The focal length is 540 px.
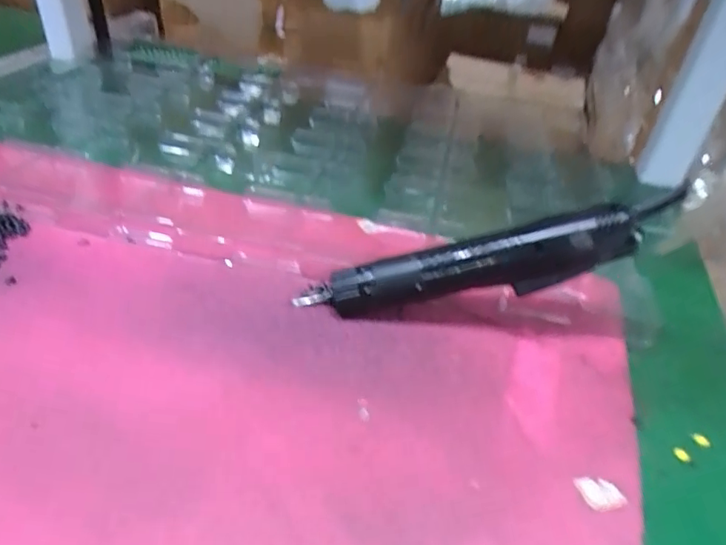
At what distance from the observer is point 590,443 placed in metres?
0.307

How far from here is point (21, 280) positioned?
37.9 centimetres

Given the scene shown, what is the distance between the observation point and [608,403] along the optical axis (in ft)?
1.079

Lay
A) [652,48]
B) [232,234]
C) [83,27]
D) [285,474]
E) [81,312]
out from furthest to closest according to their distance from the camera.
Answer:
[652,48], [83,27], [232,234], [81,312], [285,474]

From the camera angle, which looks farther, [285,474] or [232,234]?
[232,234]

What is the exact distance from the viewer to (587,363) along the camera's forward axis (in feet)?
1.151

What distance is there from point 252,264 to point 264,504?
190 mm

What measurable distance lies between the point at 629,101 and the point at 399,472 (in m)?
1.173

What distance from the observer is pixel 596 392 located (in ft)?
1.100

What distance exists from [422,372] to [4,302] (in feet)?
0.918

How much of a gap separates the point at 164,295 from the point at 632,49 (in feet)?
3.983

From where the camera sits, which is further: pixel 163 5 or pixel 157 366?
pixel 163 5

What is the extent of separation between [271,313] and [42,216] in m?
0.210

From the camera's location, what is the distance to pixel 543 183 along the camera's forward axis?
1.845 feet

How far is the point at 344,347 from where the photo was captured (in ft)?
1.160

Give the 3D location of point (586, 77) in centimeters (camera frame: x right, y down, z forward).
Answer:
(72.3, -63.2, 174.8)

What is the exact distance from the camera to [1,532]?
244 millimetres

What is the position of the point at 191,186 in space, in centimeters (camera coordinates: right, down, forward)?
(-15.6, -7.8, 49.0)

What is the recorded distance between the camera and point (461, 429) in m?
0.305

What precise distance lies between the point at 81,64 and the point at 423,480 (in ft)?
2.186

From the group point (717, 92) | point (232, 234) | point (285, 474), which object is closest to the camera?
point (285, 474)

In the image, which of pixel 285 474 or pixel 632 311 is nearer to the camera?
pixel 285 474

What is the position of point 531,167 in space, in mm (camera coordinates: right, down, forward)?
(175, -109, 560)
